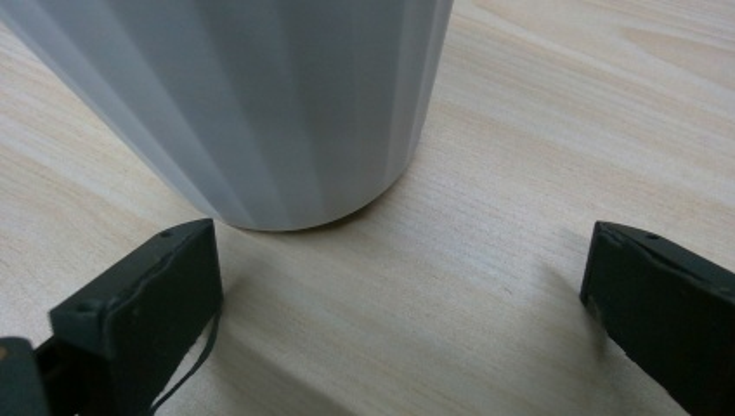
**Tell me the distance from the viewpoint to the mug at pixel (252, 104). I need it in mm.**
Maybe 67 millimeters.

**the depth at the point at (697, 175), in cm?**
The point at (697, 175) sits about 13.8 centimeters away.

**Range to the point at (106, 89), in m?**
Roughly 0.066 meters from the viewpoint.

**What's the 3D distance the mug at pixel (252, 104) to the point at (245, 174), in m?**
My estimate is 0.024 meters.

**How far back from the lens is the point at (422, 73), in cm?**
About 8.8 centimeters.

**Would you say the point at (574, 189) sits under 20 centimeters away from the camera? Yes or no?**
Yes.

